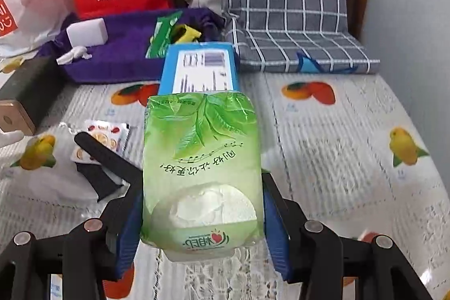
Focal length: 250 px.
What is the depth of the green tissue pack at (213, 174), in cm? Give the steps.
Real span: about 5.0 cm
Opposite edges: (143, 178), (260, 173)
Span in pixels = sqrt((260 - 143)^2 + (178 - 173)^2) = 117 px
Distance from the camera = focal length * real span / span in pixels = 250 * 5.0 / 117 = 10.7 cm
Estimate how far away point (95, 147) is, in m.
0.271
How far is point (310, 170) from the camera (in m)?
0.246
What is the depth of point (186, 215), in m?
0.094
